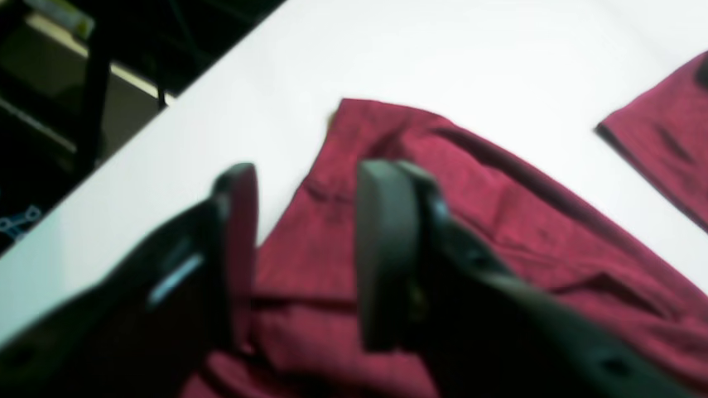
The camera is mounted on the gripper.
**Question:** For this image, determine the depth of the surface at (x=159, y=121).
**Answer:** ~261mm

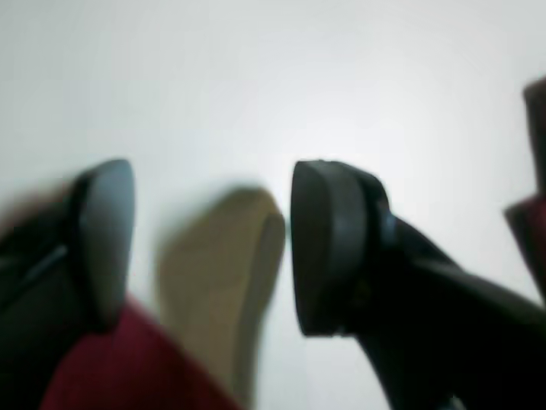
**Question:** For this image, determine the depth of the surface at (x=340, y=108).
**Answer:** ~135mm

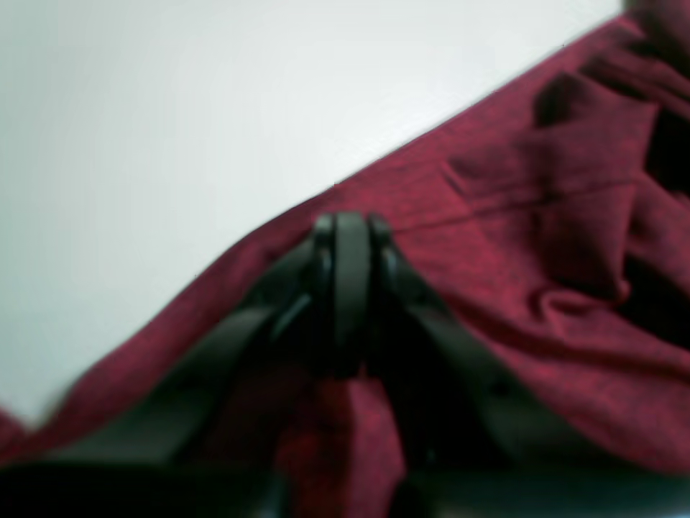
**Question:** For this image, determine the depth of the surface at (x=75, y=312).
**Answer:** ~114mm

